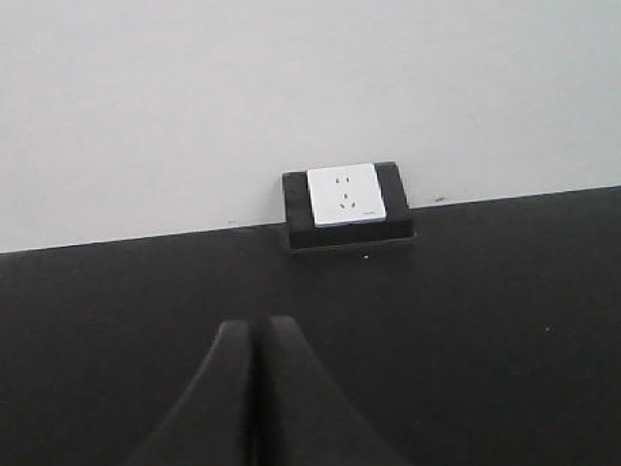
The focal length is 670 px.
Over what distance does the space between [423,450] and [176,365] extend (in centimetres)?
22.7

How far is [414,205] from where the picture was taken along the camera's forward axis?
0.882 meters

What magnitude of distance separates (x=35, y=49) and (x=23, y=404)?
1.372ft

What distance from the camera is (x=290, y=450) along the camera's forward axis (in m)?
0.079

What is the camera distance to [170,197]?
0.841m

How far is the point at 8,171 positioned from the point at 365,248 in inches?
17.71

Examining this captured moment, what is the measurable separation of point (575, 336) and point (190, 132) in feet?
1.575

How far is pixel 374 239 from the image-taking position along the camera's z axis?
2.594 ft

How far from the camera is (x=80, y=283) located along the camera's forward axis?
29.16 inches

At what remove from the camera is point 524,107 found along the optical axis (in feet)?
2.762

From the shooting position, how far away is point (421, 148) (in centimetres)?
85.1

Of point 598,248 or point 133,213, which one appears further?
point 133,213

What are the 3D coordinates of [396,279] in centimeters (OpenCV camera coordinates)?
(8.9, 4.8, 70.4)

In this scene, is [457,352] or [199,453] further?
[457,352]

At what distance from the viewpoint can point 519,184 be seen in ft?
2.903

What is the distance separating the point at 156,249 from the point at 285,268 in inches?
7.01

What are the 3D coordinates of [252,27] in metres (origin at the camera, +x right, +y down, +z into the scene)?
(-0.067, -0.242, 0.765)

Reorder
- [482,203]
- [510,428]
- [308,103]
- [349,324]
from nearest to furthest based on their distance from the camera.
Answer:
[510,428], [349,324], [308,103], [482,203]

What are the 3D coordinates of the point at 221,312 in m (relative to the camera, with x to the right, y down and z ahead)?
(-0.089, 0.080, 0.666)

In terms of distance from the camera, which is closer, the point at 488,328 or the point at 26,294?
the point at 488,328

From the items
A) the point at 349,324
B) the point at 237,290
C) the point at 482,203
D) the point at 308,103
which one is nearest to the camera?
the point at 349,324

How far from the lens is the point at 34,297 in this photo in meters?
0.720

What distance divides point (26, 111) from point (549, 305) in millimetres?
616
